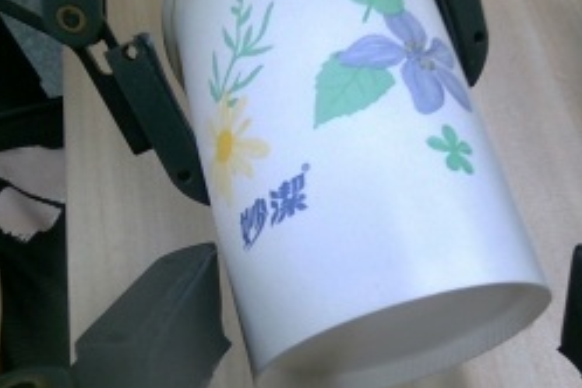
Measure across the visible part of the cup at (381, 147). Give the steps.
Actual span ≈ 4.8 cm
Endpoints: (210, 194), (479, 122)
Span in the image = √((479 − 210)² + (194 − 122)²) = 278 px
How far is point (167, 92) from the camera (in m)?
0.10
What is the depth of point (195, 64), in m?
0.10
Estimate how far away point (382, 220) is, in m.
0.07
